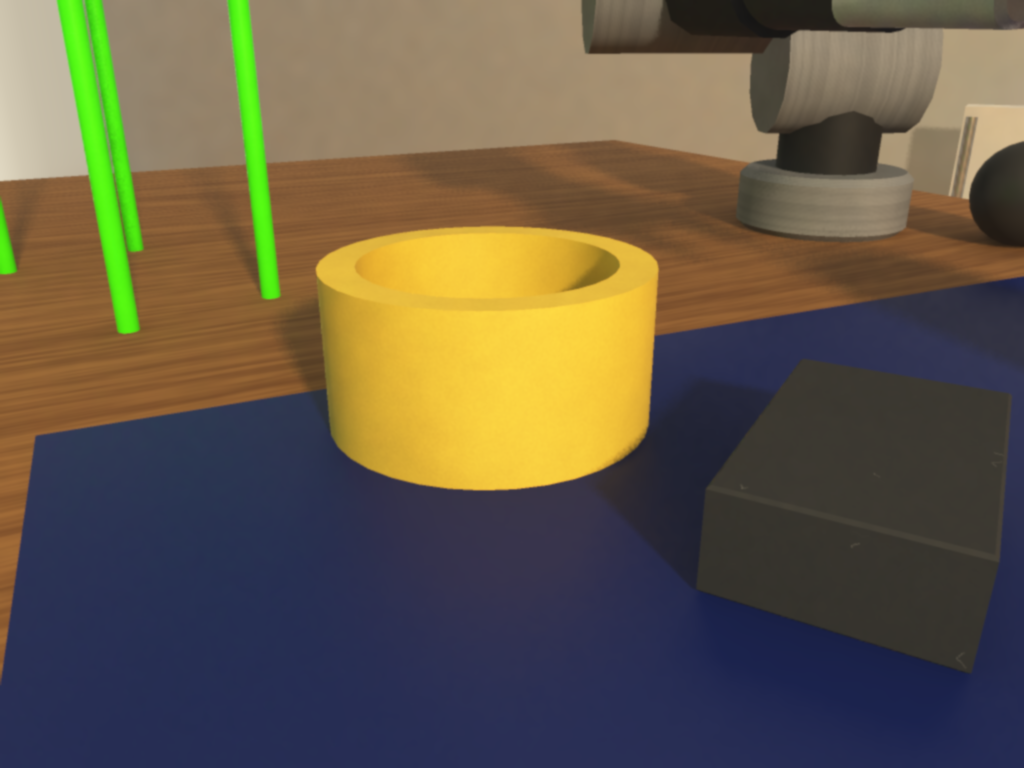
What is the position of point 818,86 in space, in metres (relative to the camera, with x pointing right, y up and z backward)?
(0.166, 0.161, -0.462)

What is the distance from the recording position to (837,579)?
6.36 inches

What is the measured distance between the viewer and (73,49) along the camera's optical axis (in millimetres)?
298

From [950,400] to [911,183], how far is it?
328 millimetres

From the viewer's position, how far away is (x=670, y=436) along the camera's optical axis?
249 millimetres

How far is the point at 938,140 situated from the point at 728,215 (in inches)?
93.46

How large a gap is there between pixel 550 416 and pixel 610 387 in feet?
0.063

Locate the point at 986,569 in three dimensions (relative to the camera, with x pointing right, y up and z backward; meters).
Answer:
(0.082, -0.032, -0.147)

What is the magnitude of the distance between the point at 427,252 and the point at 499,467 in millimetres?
91

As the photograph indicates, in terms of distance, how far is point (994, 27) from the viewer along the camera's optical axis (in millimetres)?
235

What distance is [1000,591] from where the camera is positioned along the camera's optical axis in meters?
0.179

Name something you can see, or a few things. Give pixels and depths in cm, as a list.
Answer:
- box (865, 510): 16.0 cm

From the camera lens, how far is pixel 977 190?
1.522ft

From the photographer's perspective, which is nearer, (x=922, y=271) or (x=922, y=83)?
(x=922, y=271)

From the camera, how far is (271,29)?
12.239 ft

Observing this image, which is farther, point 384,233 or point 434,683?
point 384,233

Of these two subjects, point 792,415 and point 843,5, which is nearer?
point 792,415

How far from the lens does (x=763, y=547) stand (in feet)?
0.549
